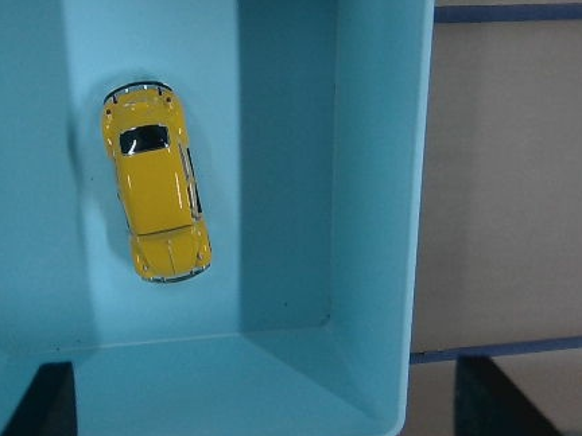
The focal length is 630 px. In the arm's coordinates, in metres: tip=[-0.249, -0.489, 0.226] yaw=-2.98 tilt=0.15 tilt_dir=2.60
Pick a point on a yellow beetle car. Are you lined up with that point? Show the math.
Yellow beetle car: at (144, 128)
Going straight down, the gripper lands at: (196, 179)
Offset right in the picture ~ -0.027 m
Offset up in the picture ~ 0.032 m
Picture right, in the arm's axes = (cos(yaw), sin(yaw)) = (cos(-2.98), sin(-2.98)) = (-0.987, -0.161)
Picture up, in the arm's axes = (-sin(yaw), cos(yaw)) = (0.161, -0.987)
Move = offset right * picture right + offset up * picture up = -0.027 * (-0.987, -0.161) + 0.032 * (0.161, -0.987) = (0.032, -0.027) m
New position = tip + move = (-0.249, -0.489) + (0.032, -0.027) = (-0.217, -0.516) m
Distance to move = sqrt(0.032**2 + (-0.027)**2) = 0.042 m
Lined up (within 0.02 m)? 0.042 >= 0.02, so no
